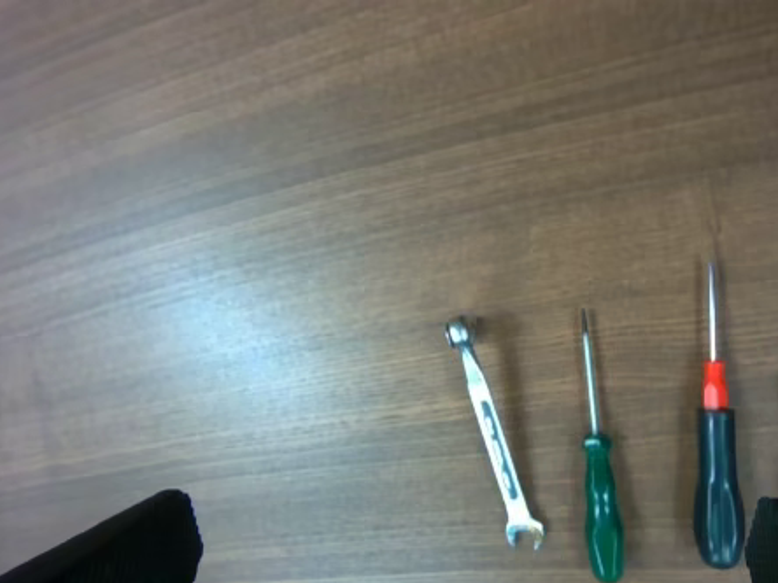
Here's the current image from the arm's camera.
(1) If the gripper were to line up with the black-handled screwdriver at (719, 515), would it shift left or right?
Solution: Right
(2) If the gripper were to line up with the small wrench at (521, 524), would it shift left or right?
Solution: Right
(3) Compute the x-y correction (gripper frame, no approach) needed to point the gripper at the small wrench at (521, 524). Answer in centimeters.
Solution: 2.5 cm right / 15.4 cm down
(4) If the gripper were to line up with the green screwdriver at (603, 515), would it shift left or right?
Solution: Right
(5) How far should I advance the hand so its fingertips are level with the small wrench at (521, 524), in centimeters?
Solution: 15.4 cm
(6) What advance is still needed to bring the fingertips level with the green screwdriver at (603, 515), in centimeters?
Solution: 14.3 cm
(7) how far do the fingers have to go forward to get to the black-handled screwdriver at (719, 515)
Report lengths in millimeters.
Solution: 131 mm
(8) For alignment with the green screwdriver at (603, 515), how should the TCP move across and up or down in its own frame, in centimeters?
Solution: 6.5 cm right / 13.7 cm down
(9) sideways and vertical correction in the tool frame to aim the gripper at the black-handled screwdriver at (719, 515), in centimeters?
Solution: 11.5 cm right / 12.5 cm down
